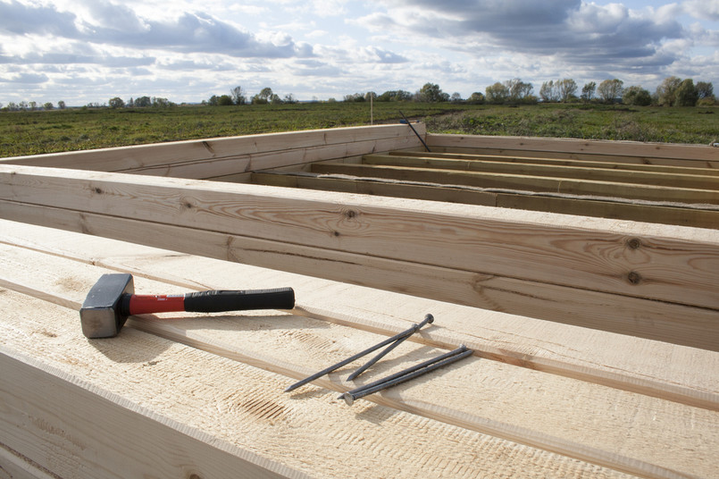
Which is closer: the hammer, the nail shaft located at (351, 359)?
The nail shaft.
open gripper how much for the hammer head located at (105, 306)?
4.9 cm.
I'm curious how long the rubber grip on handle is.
12.8 cm.
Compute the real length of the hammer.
24.9 cm.
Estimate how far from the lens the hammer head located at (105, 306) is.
70.4 cm.
